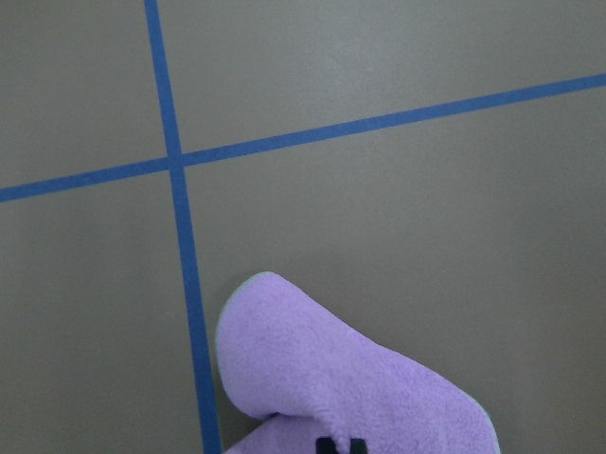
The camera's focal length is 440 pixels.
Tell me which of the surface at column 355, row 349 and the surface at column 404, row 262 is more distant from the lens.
the surface at column 404, row 262
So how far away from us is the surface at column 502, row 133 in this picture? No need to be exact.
30 centimetres
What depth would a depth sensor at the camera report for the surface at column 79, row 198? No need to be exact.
29 centimetres
